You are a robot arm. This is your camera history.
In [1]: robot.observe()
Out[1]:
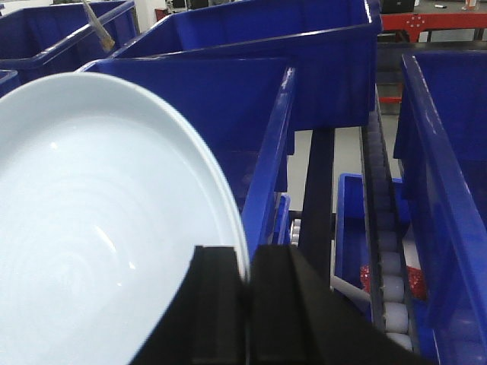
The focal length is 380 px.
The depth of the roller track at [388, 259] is 46.8 centimetres.
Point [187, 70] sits 62.7 centimetres from the camera.
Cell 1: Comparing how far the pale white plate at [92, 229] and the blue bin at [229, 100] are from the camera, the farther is the blue bin.
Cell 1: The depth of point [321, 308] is 8.3 centimetres.
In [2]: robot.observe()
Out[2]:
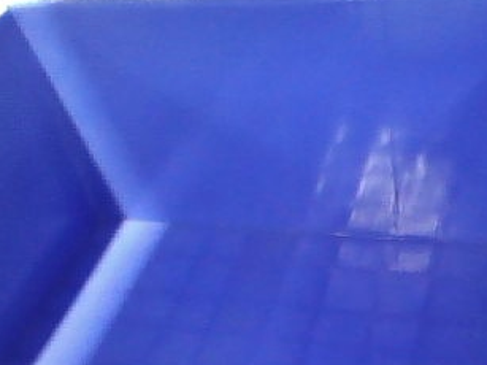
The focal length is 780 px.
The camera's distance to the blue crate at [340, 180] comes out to 49.5 centimetres.
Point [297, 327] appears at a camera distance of 46.7 centimetres.
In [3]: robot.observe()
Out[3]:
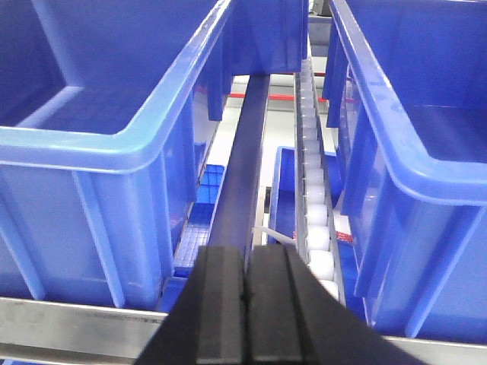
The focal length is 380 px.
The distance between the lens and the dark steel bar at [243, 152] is 46.8 centimetres.
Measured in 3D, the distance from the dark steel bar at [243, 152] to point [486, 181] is 30.6 centimetres.
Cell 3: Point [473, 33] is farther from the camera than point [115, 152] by 35.4 centimetres.
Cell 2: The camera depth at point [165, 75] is 49.5 centimetres.
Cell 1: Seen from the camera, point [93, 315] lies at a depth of 16.2 centimetres.
